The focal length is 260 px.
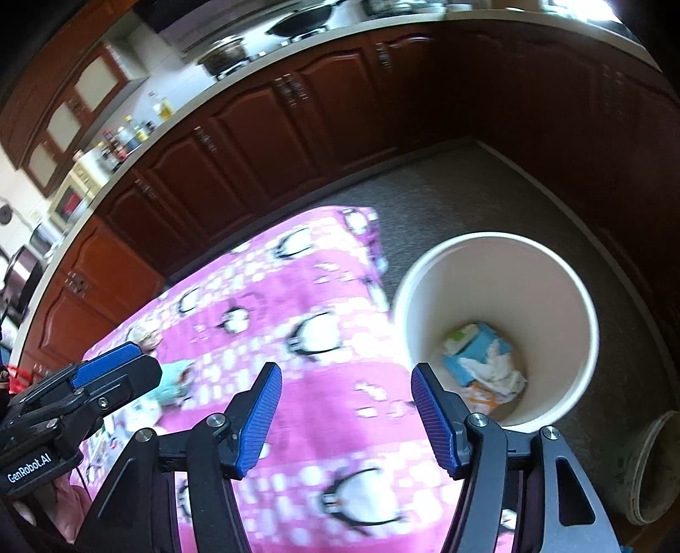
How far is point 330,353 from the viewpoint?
222 millimetres

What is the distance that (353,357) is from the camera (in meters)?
0.216

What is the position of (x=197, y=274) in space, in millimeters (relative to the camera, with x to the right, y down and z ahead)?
(-240, -46, 386)

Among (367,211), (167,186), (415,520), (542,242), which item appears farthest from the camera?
(167,186)

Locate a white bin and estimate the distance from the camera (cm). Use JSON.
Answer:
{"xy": [497, 272], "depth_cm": 35.9}

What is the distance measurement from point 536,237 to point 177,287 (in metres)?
1.094

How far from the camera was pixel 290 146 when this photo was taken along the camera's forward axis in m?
1.022

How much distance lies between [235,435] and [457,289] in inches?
15.76

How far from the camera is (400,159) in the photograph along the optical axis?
1185 millimetres

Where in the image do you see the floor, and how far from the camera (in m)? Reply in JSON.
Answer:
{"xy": [446, 192], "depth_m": 1.037}

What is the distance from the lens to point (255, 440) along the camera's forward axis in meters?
0.079

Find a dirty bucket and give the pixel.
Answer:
(654, 468)

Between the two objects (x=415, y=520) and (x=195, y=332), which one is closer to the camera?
(x=415, y=520)

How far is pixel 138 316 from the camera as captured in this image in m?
0.414

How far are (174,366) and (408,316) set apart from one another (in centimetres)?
29.4

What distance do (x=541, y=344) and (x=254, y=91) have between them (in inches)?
48.58

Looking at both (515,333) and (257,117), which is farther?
(257,117)

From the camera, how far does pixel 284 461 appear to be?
182 millimetres

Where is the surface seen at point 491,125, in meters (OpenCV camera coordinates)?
(0.707, -0.840, 0.881)

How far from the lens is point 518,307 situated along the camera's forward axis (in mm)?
381
